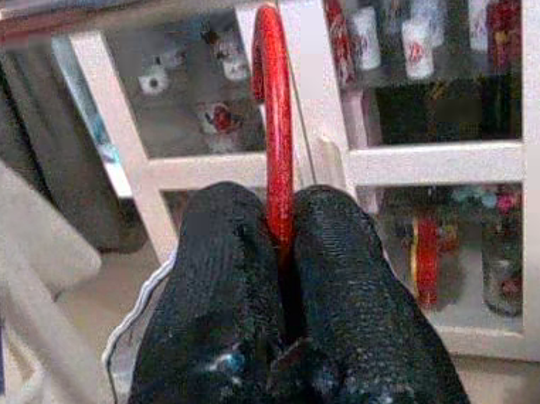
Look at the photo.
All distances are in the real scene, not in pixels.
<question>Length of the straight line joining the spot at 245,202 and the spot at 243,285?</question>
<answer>approx. 0.020 m</answer>
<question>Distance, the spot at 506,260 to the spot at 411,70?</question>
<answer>approx. 0.377 m</answer>
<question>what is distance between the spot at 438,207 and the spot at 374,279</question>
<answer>approx. 0.883 m</answer>
